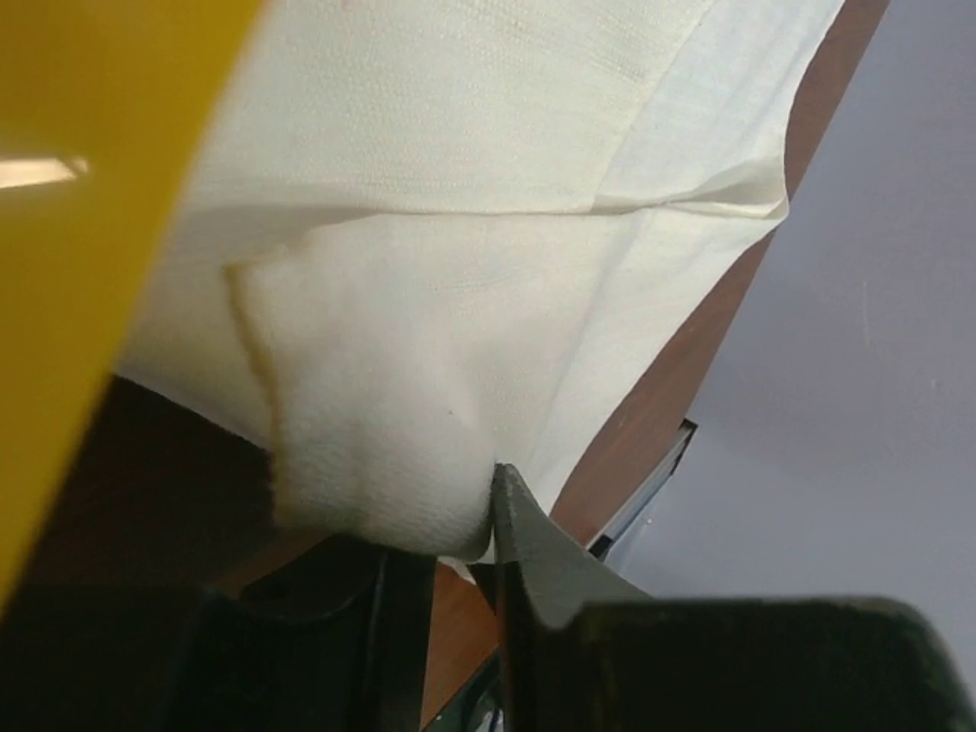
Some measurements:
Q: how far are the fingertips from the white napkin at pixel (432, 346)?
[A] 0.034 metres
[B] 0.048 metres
A
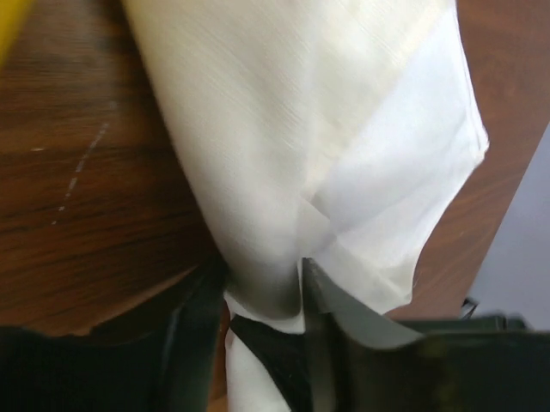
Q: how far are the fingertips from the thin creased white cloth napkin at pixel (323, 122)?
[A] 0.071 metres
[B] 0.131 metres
A
